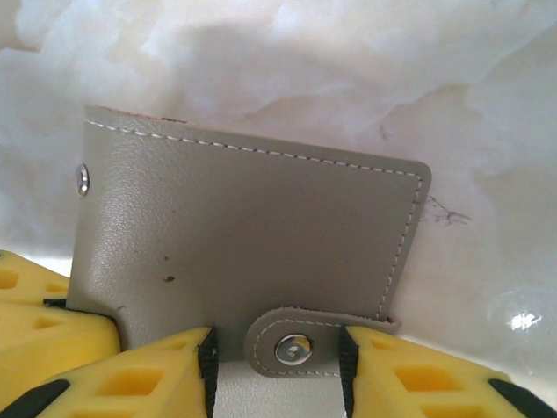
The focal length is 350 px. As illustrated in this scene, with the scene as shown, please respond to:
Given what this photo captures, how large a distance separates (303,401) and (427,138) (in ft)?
0.274

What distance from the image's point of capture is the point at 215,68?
0.099m

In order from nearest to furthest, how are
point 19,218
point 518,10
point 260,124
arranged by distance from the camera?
point 518,10, point 260,124, point 19,218

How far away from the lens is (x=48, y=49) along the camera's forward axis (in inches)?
4.61

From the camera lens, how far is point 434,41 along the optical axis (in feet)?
0.265

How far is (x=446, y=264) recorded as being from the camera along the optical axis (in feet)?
0.300

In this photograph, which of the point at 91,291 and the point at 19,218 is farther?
the point at 19,218

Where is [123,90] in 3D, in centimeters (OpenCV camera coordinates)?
(-5.0, -3.8, 11.1)

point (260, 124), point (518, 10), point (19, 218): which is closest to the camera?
point (518, 10)

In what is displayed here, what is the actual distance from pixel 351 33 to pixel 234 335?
83 millimetres

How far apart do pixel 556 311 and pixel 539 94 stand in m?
0.053

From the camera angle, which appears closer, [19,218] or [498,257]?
[498,257]

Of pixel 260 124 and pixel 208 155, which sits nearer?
pixel 208 155

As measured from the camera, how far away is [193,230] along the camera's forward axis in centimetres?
8.3

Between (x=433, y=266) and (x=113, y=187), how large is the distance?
84 mm

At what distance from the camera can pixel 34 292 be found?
0.085 m

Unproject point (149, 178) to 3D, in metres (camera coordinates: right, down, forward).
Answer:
(-0.029, -0.007, 0.079)

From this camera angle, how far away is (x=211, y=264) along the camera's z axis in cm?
8.6

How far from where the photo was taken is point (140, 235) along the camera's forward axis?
84 millimetres

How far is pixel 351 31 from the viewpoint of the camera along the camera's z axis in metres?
0.086

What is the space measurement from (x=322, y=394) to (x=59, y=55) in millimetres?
140

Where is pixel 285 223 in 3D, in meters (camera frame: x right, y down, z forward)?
(0.002, 0.004, 0.084)

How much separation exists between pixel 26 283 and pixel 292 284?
6.8 cm
